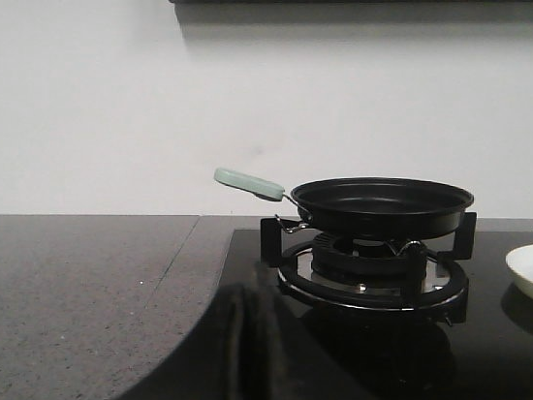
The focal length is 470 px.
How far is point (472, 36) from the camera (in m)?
0.671
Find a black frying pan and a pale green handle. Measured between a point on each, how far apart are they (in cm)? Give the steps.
Black frying pan: pixel (422, 202), depth ~ 48.8 cm
Pale green handle: pixel (268, 191), depth ~ 41.2 cm
Gap in the image plane ~ 16.0 cm
Depth gap = 48.8 - 41.2 = 7.6 cm
Total distance = sqrt(gap in the image plane**2 + depth gap**2) = sqrt(16.0**2 + 7.6**2) = 17.7 cm
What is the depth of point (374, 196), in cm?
52.5
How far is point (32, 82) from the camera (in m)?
0.710
